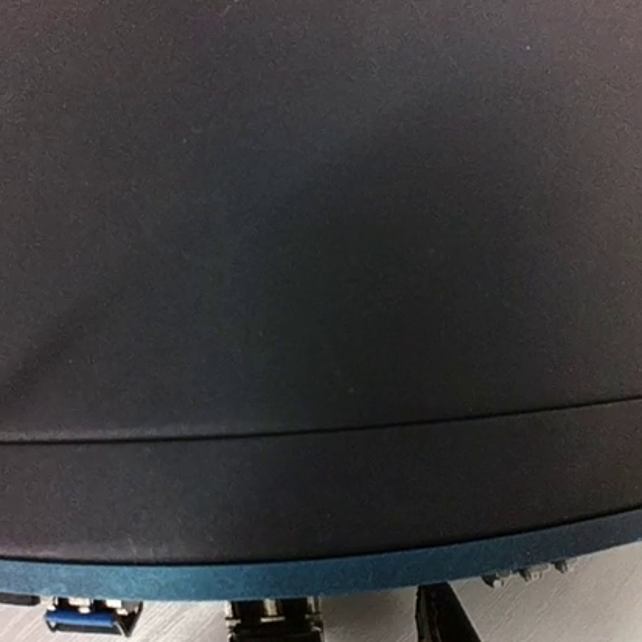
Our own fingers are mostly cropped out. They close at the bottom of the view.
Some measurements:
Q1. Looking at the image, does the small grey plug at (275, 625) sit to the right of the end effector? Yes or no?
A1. no

